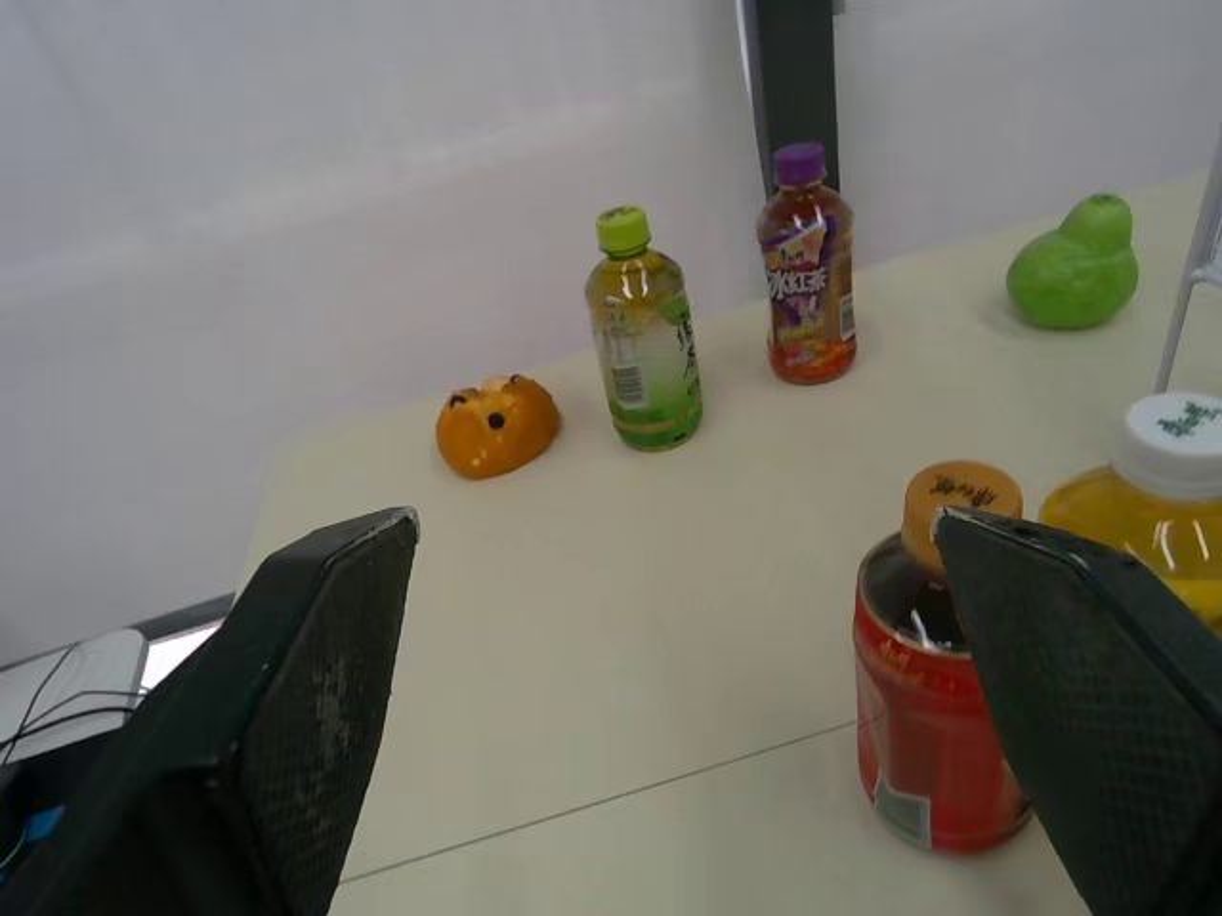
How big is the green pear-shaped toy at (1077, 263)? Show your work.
Actual span ≈ 7.0 cm
Opposite edges: (1051, 230), (1116, 312)
Span in pixels = √((1116 - 1051)² + (312 - 230)²) = 105 px
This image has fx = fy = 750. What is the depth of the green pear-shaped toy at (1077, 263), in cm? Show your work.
Distance from the camera = focal length × actual span / span in pixels = 750 × 7.0 / 105 = 50.0 cm
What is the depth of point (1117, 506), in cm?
22.0
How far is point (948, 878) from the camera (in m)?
0.265
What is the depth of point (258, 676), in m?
0.060
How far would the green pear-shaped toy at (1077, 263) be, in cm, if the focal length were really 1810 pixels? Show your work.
Distance from the camera = focal length × actual span / span in pixels = 1810 × 7.0 / 105 = 120.7 cm
